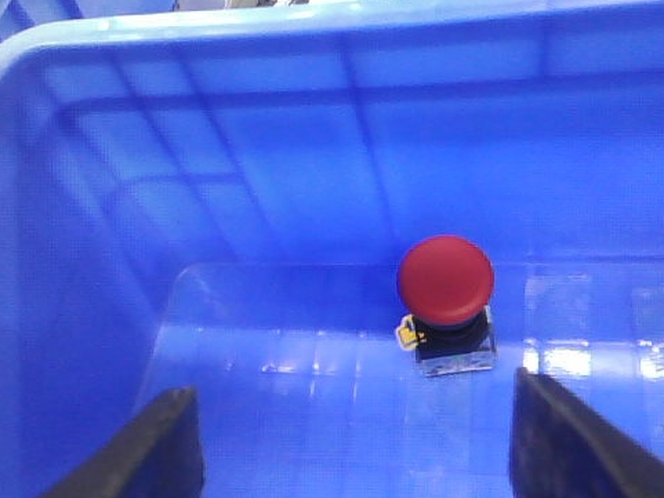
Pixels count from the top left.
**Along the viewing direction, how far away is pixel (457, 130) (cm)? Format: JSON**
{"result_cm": 26.2}

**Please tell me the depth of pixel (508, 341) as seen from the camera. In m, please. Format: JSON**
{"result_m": 0.316}

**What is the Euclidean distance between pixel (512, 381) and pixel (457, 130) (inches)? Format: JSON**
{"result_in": 4.7}

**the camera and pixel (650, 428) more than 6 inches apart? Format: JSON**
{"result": true}

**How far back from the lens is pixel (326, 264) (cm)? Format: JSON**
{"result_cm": 36.1}

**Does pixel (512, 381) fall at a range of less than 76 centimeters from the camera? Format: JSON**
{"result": true}

